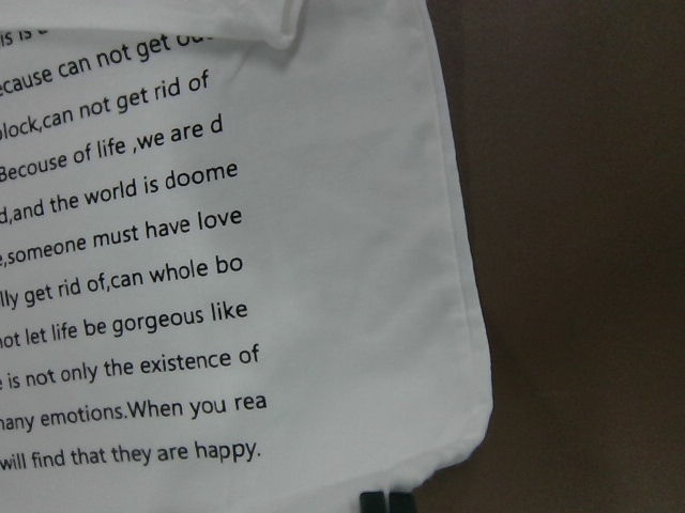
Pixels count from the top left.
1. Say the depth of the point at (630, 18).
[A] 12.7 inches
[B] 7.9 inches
B
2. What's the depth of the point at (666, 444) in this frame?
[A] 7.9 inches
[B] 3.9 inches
A
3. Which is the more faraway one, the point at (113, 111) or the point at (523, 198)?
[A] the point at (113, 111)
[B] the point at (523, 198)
A
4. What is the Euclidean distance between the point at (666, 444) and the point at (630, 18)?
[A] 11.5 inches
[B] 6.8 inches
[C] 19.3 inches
B
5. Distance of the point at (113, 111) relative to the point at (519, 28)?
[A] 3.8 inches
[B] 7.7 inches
B
